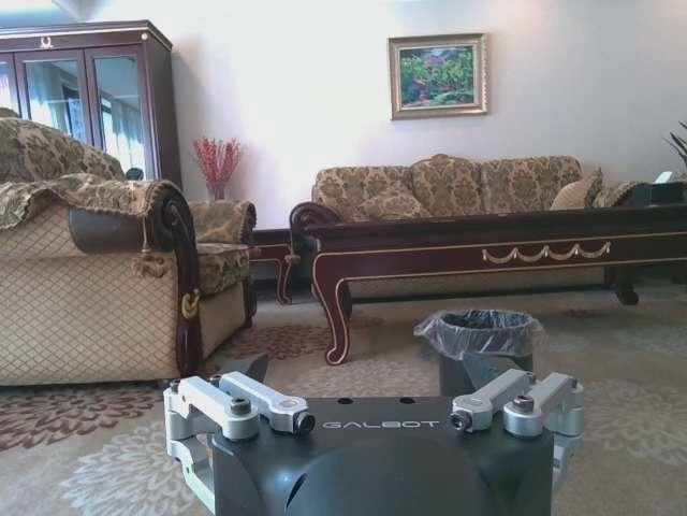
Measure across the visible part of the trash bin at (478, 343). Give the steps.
True size ≈ 23.3 cm
Endpoints: (440, 357), (538, 321)
Size in pixels = √((538 - 440)² + (357 - 321)²) = 104 px
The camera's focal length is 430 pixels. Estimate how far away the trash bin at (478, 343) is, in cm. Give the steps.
Distance = focal length · true size / size in pixels = 430 · 23.3 / 104 = 96.3 cm
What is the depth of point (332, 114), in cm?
349.1
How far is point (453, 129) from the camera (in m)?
3.493
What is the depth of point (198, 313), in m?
1.452
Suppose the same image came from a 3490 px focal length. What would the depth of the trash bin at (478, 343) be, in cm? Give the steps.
Distance = focal length · true size / size in pixels = 3490 · 23.3 / 104 = 781.9 cm
